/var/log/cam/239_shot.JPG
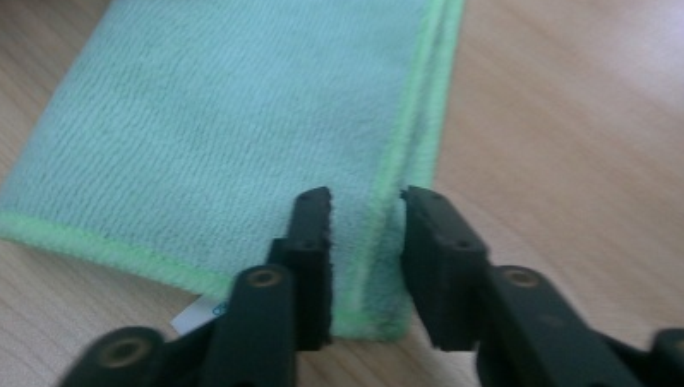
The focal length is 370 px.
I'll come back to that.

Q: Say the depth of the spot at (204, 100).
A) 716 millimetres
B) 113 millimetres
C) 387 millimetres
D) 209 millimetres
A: B)
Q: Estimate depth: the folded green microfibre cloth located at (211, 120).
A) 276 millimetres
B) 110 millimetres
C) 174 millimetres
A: B)
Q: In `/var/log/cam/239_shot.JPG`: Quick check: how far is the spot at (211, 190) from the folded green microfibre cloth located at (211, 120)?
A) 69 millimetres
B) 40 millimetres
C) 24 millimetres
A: C)
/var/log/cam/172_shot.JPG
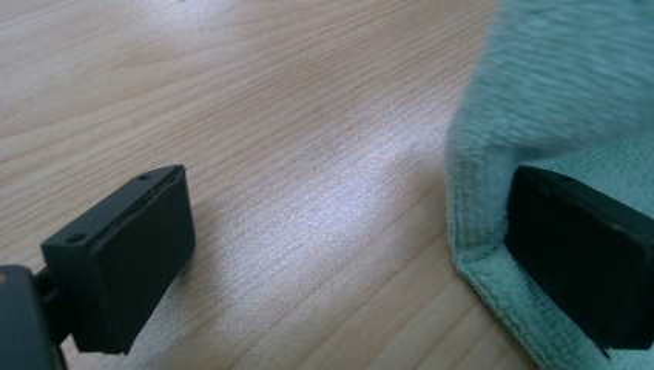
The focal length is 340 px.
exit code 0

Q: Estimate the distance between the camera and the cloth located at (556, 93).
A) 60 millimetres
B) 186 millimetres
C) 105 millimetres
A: A)
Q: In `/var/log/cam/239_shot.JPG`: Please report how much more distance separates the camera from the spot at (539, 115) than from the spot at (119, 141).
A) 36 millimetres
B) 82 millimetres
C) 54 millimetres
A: A)
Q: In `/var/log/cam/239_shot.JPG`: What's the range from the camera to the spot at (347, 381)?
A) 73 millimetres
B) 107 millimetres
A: B)
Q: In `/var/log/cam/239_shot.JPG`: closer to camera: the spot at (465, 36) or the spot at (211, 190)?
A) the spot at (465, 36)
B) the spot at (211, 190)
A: B)
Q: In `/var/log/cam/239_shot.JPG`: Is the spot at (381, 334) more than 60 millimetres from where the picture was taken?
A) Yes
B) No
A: A)
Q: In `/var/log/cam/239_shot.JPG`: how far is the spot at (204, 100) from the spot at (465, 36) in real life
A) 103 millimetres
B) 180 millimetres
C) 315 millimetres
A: A)
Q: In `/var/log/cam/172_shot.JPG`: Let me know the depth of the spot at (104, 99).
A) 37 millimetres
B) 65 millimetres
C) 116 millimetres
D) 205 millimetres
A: C)
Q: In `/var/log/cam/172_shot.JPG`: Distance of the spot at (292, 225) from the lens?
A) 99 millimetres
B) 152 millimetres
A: A)
